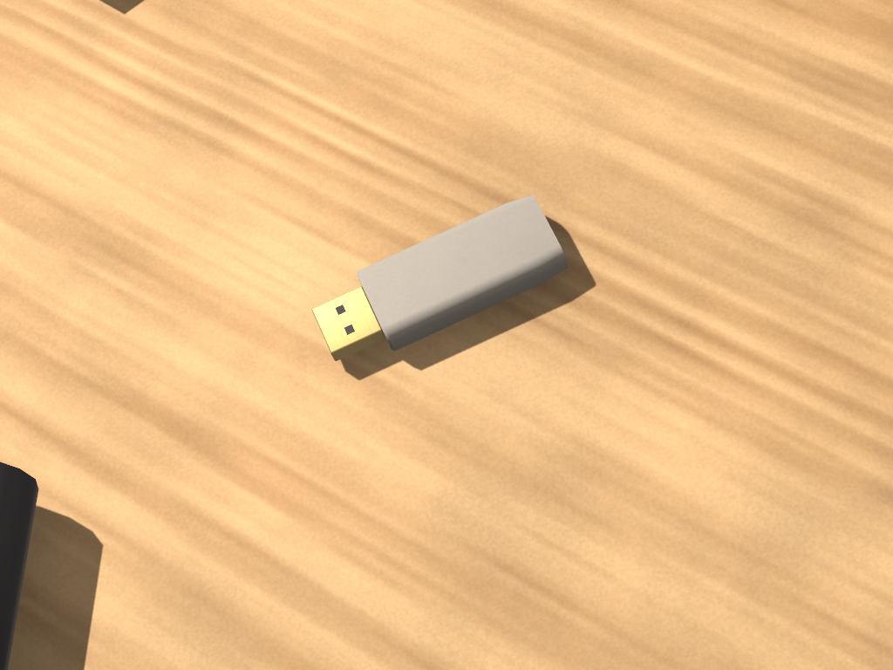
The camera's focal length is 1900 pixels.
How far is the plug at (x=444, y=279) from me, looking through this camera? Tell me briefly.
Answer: 40.3 cm, roughly.
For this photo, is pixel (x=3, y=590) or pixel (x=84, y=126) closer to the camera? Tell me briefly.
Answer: Should be pixel (x=3, y=590).
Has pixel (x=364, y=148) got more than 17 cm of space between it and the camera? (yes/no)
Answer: yes
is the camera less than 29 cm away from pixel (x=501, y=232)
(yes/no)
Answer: no
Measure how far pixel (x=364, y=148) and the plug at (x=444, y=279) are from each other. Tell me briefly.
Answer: Straight line: 4.5 cm.
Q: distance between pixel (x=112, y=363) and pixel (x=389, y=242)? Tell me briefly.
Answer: 6.6 cm or so.
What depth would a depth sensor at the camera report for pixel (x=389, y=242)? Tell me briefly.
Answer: It's roughly 42.0 cm from the lens.
